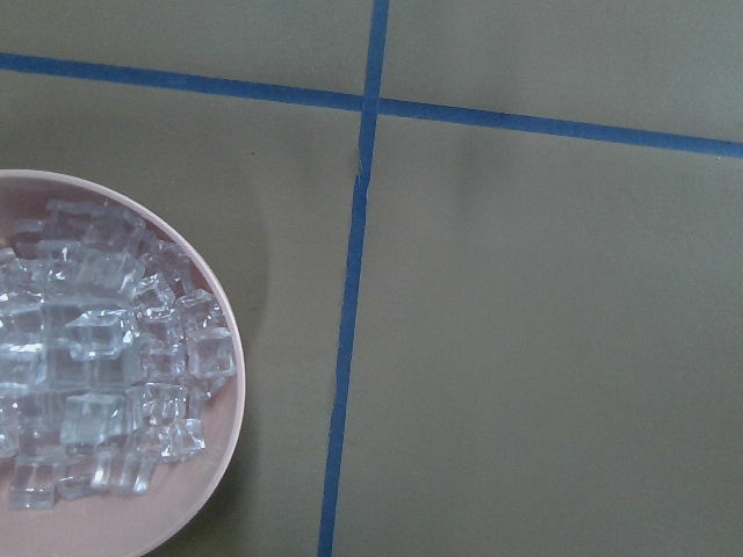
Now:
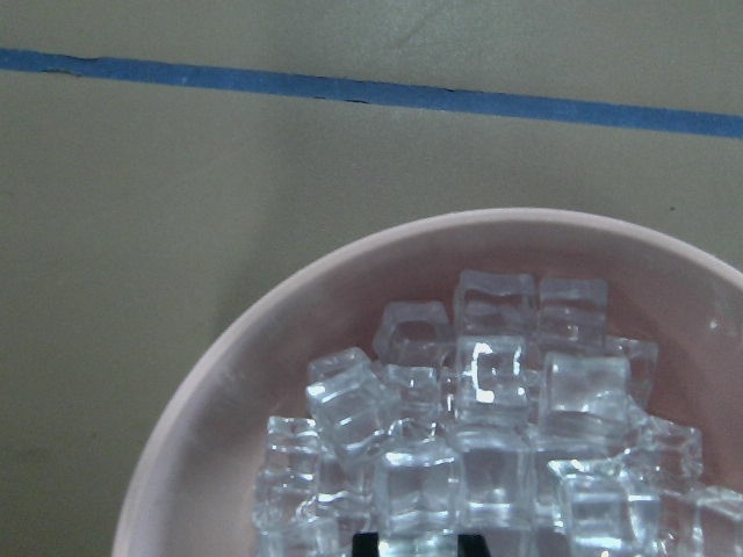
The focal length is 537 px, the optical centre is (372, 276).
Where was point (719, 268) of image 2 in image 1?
[128, 203]
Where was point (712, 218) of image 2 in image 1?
[277, 161]
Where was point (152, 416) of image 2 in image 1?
out of view
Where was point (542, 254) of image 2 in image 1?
[65, 192]
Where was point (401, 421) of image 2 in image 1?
[14, 292]
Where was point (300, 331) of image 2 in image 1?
out of view
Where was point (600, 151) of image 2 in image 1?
[199, 112]
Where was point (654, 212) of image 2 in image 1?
[237, 156]
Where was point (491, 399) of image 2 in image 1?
[64, 277]
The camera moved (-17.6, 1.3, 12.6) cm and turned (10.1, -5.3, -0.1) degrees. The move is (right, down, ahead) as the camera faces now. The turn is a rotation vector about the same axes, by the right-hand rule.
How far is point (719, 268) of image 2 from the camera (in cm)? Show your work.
Match in image 1: (128, 203)
Lens distortion: small
Corrected for the turn = (128, 203) rotated by (-10.1, 5.3, 0.1) degrees = (187, 299)
Parallax in x = 187 - 719 = -532 px
Pixels from centre = 187 - 372 = -185 px
Depth = (focal length · move right - pixels from centre · move ahead) / parallax = (537 · (-17.6) - (-185) · 12.6) / (-532) = (-9451.2 - (-2331)) / (-532) = -7120.2 / (-532) = 13.4 cm
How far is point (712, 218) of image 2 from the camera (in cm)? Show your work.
Match in image 1: (277, 161)
Lens distortion: small
Corrected for the turn = (277, 161) rotated by (-10.1, 5.3, 0.1) degrees = (329, 258)
Parallax in x = 329 - 712 = -383 px
Pixels from centre = 329 - 372 = -43 px
Depth = (focal length · move right - pixels from centre · move ahead) / parallax = (537 · (-17.6) - (-43) · 12.6) / (-383) = (-9451.2 - (-541.8)) / (-383) = -8909.4 / (-383) = 23.3 cm
